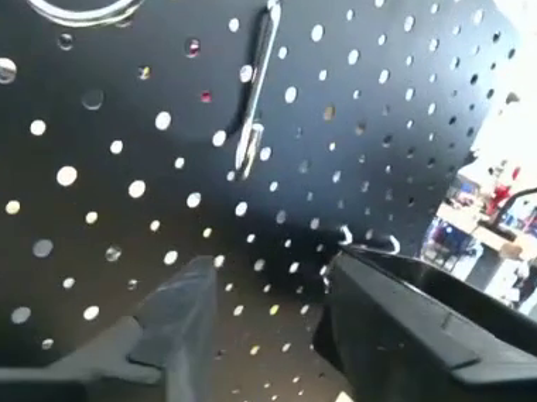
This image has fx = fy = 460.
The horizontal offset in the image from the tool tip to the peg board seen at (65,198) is 6.5 centimetres to the left.
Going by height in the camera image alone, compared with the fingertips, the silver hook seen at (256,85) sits higher.
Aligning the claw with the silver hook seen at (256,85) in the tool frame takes 0.4 centimetres to the left and 3.8 centimetres up.
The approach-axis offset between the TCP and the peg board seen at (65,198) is 4.0 centimetres.
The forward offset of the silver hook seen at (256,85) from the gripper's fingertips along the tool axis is 7.6 centimetres.
